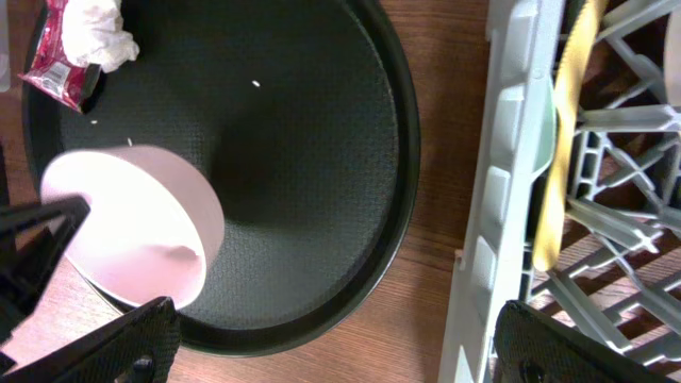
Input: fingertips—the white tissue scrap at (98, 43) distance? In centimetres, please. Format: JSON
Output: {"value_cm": 30.1}
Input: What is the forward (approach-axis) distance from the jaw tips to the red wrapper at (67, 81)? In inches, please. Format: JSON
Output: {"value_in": 9.4}
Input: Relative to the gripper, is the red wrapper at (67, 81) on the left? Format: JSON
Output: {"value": true}
